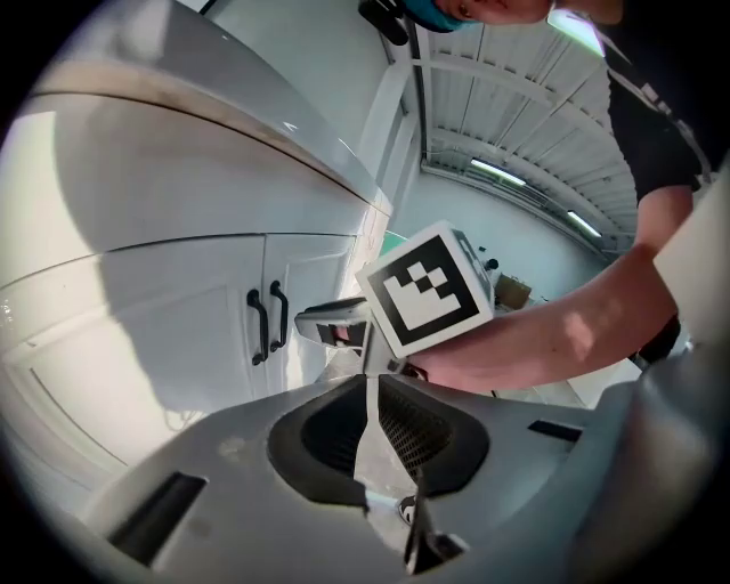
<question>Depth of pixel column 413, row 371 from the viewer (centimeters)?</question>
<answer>14 cm.</answer>
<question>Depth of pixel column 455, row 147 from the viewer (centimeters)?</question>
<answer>251 cm.</answer>
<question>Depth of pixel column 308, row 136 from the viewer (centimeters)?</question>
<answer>13 cm.</answer>
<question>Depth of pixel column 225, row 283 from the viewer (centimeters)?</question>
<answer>14 cm.</answer>
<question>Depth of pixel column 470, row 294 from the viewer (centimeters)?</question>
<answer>9 cm.</answer>
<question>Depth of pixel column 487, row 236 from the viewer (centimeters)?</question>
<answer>351 cm.</answer>
